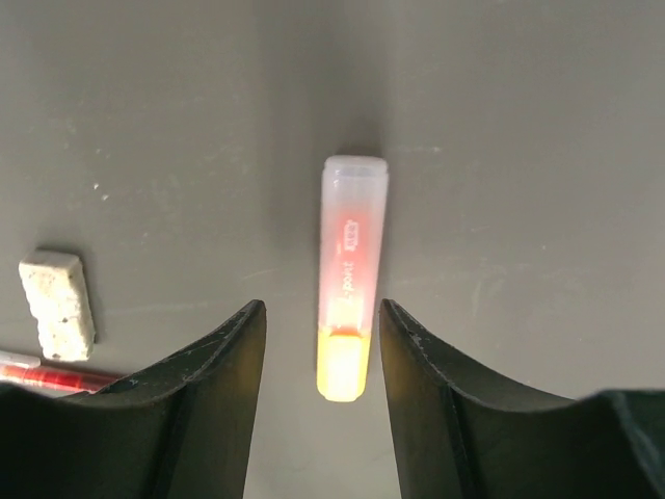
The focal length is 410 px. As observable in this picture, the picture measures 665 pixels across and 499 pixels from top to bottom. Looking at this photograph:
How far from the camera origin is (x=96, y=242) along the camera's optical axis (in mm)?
172

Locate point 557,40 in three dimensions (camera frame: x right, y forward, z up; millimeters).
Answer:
(72, 129, 68)

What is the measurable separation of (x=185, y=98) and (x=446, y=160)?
0.314ft

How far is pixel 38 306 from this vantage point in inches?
6.89

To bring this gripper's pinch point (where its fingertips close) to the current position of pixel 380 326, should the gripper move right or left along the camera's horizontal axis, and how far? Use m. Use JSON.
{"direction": "right", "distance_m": 0.021}

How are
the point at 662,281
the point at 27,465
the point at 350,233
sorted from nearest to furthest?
the point at 27,465
the point at 350,233
the point at 662,281

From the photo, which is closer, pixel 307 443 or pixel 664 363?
pixel 664 363

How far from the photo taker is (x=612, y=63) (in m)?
0.132

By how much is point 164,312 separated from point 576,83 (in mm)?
189

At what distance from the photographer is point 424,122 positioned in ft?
0.469

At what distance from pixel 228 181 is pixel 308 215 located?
0.034m

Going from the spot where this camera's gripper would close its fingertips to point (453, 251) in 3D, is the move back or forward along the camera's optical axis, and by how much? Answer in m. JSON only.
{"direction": "forward", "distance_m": 0.020}

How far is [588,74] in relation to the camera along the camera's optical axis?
0.134 meters

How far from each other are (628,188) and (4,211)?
24.8 centimetres

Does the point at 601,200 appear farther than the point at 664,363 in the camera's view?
No

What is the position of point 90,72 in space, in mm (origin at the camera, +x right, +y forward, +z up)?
(-82, 137, 62)

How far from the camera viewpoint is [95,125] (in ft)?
0.480

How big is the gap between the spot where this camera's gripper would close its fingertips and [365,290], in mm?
25

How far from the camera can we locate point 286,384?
0.212 metres

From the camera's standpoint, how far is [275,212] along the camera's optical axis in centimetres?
16.2

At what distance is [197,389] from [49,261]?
0.454 feet

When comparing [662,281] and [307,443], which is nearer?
[662,281]

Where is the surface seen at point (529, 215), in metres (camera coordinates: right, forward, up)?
(0.078, 0.160, 0.015)

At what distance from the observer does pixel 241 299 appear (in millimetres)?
185

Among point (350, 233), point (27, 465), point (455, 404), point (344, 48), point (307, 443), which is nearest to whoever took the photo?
point (27, 465)

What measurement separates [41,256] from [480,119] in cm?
18.5

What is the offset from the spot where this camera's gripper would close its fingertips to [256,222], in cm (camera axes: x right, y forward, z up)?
(-2.7, 1.6, 3.2)
